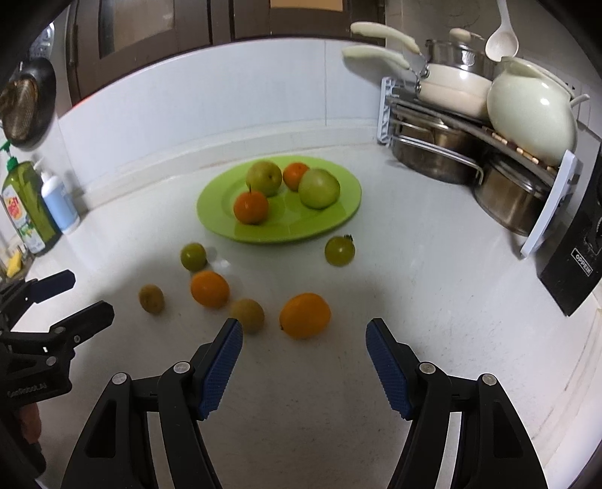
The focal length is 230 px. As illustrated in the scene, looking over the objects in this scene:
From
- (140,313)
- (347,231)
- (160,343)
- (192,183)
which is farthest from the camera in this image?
(192,183)

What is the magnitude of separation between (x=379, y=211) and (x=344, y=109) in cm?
29.3

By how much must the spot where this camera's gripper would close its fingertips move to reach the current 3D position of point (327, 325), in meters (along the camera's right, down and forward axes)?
(0.018, 0.018, 0.052)

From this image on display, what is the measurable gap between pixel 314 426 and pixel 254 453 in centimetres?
4.5

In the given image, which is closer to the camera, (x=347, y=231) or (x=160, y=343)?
(x=160, y=343)

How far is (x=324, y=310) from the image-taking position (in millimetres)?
163

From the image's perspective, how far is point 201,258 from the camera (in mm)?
217

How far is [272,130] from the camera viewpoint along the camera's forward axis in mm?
415

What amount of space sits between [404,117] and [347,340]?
385 mm

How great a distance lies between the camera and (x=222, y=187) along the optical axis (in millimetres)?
318

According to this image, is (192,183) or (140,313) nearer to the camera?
(140,313)

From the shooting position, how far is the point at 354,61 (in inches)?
13.51

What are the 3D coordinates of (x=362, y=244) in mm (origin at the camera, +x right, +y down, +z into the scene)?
(62, -15, 246)

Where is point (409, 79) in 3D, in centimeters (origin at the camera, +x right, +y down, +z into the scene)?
(24.7, -42.3, 38.4)

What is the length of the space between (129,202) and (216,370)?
0.444 meters

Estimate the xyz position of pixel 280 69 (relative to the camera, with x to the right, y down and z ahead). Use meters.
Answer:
(-0.046, -0.360, 0.331)

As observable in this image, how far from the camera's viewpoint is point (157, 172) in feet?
1.265

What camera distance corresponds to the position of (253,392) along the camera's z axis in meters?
0.143

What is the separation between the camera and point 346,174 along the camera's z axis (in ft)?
1.054

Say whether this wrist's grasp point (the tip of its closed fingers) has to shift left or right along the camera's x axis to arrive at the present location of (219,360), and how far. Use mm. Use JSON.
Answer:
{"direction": "left", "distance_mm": 35}

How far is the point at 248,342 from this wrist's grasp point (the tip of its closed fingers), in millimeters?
69

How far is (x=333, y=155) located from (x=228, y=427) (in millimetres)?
460

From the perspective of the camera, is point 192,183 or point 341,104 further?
point 341,104

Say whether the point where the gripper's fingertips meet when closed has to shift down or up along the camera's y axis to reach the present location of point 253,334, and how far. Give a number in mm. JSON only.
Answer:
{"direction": "down", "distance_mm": 24}

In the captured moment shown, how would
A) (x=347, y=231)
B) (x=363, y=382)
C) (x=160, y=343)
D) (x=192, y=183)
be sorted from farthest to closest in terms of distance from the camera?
(x=192, y=183) → (x=347, y=231) → (x=160, y=343) → (x=363, y=382)

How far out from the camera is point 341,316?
0.612ft

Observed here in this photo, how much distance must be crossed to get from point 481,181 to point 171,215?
49.8cm
